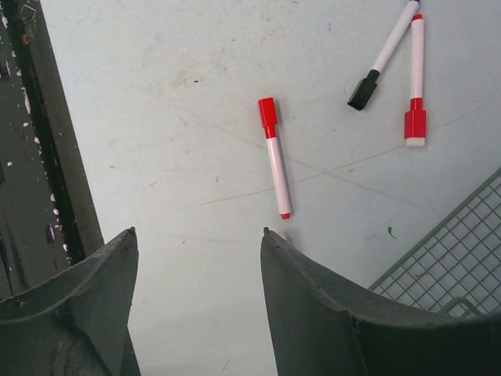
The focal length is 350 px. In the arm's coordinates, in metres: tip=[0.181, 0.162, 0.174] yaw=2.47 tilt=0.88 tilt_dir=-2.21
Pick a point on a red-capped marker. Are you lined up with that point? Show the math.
Red-capped marker: pixel (267, 108)
Spot straight below the gripper: (206, 212)
Error right in the image ≈ 0.052 m
Error up in the image ≈ 0.090 m
Image right, in the arm's axes = (cos(yaw), sin(yaw)) = (cos(2.47), sin(2.47)) = (-0.783, 0.622)
Image up, in the arm's axes = (-sin(yaw), cos(yaw)) = (-0.622, -0.783)
Move = error right × image right + error up × image up = 0.052 × (-0.783, 0.622) + 0.090 × (-0.622, -0.783) = (-0.097, -0.038) m
New position = tip + move = (0.181, 0.162) + (-0.097, -0.038) = (0.084, 0.124) m
Distance to move = √((-0.097)² + (-0.038)²) = 0.104 m
Lined up (within 0.02 m)? 0.104 ≥ 0.02, so no
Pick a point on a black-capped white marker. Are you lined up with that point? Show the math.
Black-capped white marker: pixel (365, 87)
Spot straight below the gripper: (206, 212)
Error right in the image ≈ 0.136 m
Error up in the image ≈ 0.107 m
Image right, in the arm's axes = (cos(yaw), sin(yaw)) = (cos(2.47), sin(2.47)) = (-0.783, 0.622)
Image up, in the arm's axes = (-sin(yaw), cos(yaw)) = (-0.622, -0.783)
Move = error right × image right + error up × image up = 0.136 × (-0.783, 0.622) + 0.107 × (-0.622, -0.783) = (-0.173, 0.001) m
New position = tip + move = (0.181, 0.162) + (-0.173, 0.001) = (0.008, 0.163) m
Distance to move = √((-0.173)² + 0.001²) = 0.173 m
Lined up (within 0.02 m)? 0.173 ≥ 0.02, so no
